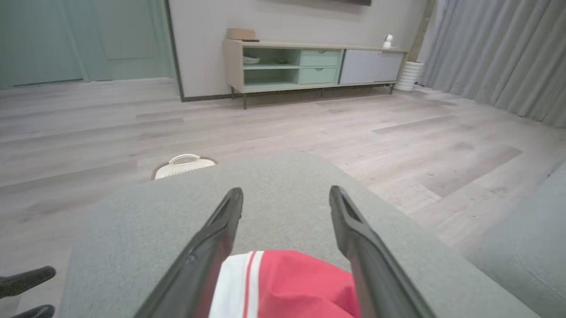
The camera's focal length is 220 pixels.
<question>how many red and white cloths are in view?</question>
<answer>There is one red and white cloth.</answer>
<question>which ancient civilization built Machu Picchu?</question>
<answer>The Inca</answer>
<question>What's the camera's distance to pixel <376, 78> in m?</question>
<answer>2.44 meters</answer>
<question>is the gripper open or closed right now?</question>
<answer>The gripper is open.</answer>
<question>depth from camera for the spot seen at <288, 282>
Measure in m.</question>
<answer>0.19 meters</answer>
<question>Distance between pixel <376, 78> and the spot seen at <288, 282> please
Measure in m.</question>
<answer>2.76 meters</answer>
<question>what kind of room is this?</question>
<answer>It looks like a living room with a light wood-look floor.</answer>
